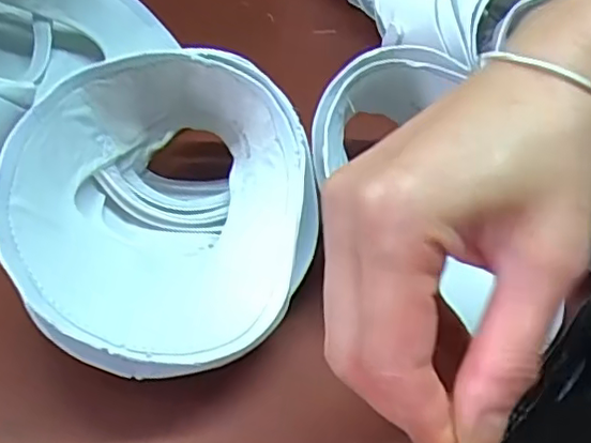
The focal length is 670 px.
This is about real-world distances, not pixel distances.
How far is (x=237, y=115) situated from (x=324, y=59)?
28.6 centimetres

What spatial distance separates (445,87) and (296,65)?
29.9cm

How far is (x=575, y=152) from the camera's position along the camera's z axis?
0.168 meters

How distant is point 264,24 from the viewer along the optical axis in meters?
0.633

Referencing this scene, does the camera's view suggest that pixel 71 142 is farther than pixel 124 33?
No

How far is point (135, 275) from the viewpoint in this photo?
289 millimetres

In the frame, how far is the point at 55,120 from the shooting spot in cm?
31.1

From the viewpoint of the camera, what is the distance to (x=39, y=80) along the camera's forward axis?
48.1 cm

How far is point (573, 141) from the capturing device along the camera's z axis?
6.61 inches

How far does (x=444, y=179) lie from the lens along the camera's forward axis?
0.534 feet

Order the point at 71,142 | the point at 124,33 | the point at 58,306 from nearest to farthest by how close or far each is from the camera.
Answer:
the point at 58,306 < the point at 71,142 < the point at 124,33

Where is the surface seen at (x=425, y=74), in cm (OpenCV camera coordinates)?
(7.1, -8.1, 36.4)

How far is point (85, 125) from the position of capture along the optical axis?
327 millimetres

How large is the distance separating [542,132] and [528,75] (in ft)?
0.060

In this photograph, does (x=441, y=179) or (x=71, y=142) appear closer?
(x=441, y=179)

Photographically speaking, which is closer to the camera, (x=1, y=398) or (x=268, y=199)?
(x=1, y=398)

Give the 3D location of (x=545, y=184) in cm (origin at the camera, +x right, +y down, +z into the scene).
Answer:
(6.3, -0.9, 16.5)

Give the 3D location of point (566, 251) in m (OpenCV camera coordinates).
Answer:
(0.069, 0.008, 0.167)

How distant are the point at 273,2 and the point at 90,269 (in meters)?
0.437

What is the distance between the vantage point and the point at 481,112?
0.173 metres

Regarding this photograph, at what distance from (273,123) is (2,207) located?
13.5 cm

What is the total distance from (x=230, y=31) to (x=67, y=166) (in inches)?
15.44

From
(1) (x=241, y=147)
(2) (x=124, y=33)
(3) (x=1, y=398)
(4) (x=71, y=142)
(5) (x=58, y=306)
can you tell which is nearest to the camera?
(5) (x=58, y=306)
